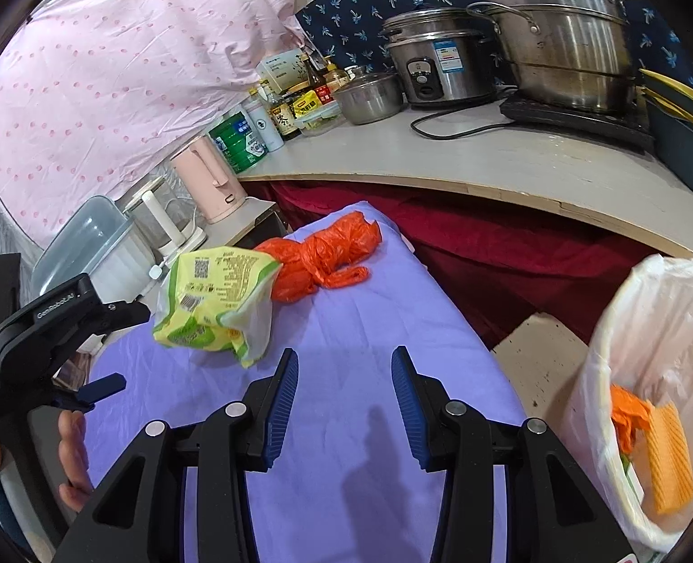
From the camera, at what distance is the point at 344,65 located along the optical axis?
88.9cm

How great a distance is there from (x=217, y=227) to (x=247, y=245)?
15.0 centimetres

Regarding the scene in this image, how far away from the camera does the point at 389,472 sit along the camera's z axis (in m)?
0.158

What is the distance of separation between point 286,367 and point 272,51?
1219 millimetres

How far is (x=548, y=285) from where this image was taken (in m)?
0.362

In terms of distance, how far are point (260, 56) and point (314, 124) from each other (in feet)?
1.517

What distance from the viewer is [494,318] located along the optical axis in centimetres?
52.3

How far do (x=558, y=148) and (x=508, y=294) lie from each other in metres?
0.275

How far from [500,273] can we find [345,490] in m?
0.413

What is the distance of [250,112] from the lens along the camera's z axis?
752 mm

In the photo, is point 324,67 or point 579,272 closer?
point 579,272

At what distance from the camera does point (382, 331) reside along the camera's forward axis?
0.804 ft

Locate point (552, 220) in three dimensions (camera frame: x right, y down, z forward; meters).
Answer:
(0.291, -0.088, 0.311)

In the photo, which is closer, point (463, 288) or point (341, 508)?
point (341, 508)

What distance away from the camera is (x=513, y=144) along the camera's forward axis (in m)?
0.326

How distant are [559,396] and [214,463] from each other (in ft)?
1.507

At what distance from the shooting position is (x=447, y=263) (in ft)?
1.645

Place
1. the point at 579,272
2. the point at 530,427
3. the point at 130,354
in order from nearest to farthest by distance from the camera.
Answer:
the point at 530,427
the point at 579,272
the point at 130,354

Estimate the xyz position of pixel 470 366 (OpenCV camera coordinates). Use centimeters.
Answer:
(9.5, 6.5, 19.2)

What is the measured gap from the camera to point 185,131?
72.0 centimetres

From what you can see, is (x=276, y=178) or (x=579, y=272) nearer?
(x=579, y=272)

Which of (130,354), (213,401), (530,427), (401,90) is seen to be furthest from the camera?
(401,90)

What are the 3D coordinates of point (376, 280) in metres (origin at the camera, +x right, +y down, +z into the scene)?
(0.031, -0.001, 0.291)
